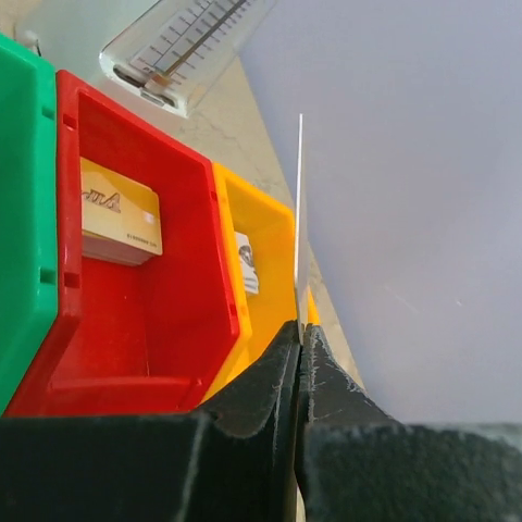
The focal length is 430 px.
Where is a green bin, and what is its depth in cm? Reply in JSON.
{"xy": [12, 100], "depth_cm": 21.2}
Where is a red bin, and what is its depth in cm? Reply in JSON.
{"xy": [140, 339], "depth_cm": 30.0}
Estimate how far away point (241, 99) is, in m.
0.618
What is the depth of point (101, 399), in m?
0.219
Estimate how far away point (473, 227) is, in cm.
56.9
